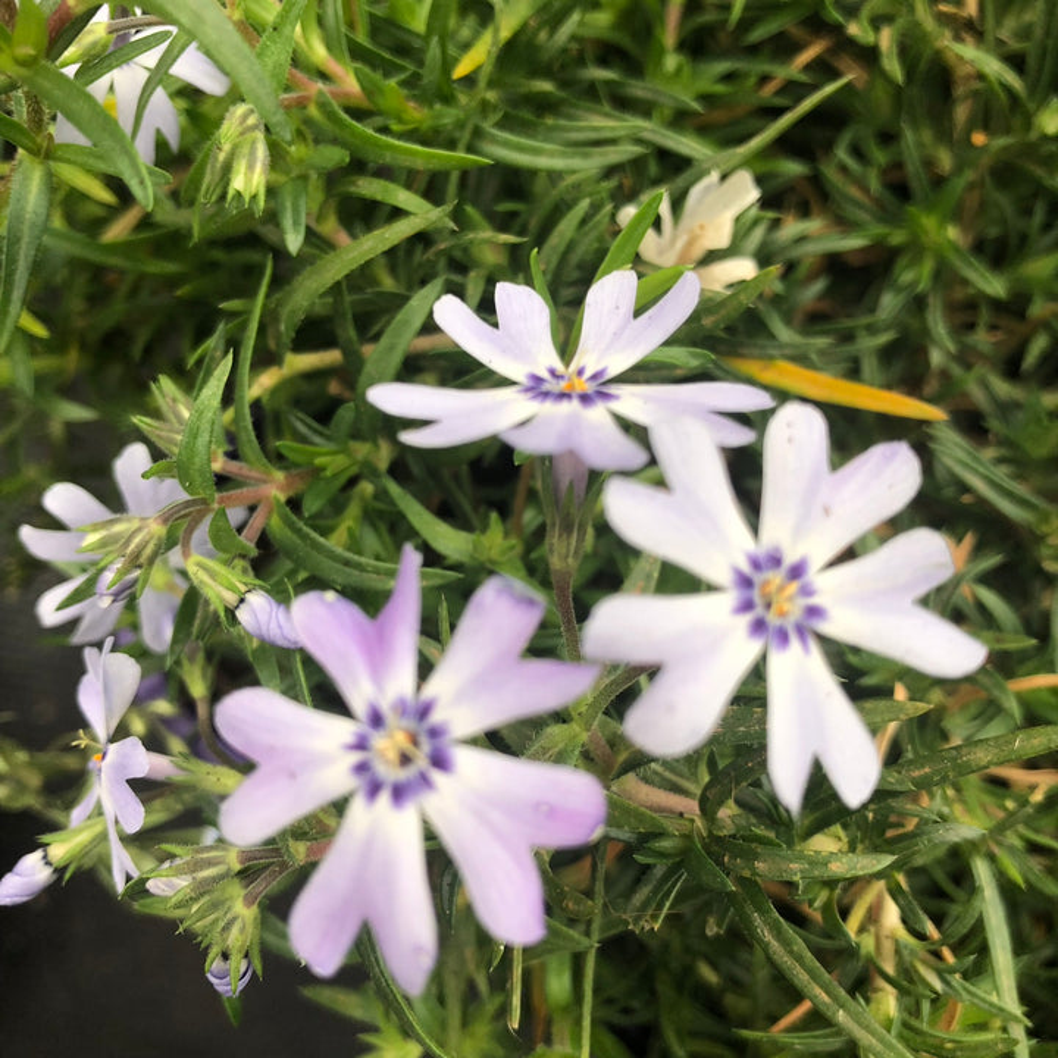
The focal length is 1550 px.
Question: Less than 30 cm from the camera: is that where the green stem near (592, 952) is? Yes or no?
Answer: Yes.

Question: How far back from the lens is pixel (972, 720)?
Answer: 11.8 cm.

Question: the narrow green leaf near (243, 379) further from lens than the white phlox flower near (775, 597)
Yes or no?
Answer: Yes.

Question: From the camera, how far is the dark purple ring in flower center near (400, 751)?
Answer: 7.2 cm.

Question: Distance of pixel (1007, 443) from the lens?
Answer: 12.8 cm.

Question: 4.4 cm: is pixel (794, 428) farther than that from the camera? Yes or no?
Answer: Yes.

